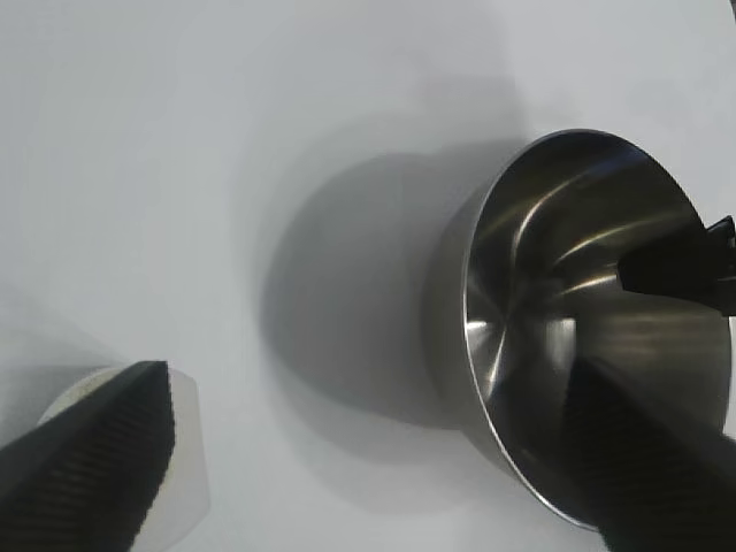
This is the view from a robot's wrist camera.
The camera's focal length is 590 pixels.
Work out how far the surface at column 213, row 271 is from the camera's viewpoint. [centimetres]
Approximately 33.5 centimetres

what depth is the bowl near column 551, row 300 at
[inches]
Approximately 16.0 inches

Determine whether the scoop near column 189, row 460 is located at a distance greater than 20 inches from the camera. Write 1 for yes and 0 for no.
0

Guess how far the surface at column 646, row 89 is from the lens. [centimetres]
Approximately 55.0 centimetres

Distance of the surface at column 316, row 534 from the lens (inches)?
Approximately 13.6 inches

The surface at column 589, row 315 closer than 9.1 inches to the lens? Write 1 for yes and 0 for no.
0

